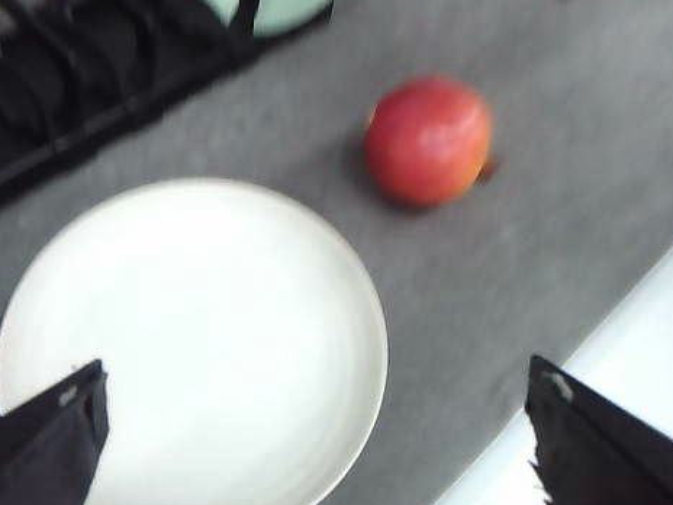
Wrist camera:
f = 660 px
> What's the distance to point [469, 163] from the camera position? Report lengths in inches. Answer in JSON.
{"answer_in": 16.3}
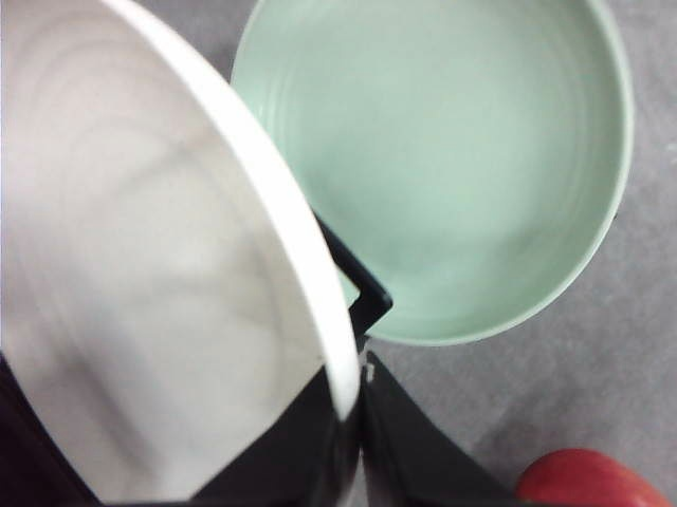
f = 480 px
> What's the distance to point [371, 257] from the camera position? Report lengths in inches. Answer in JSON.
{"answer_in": 10.9}
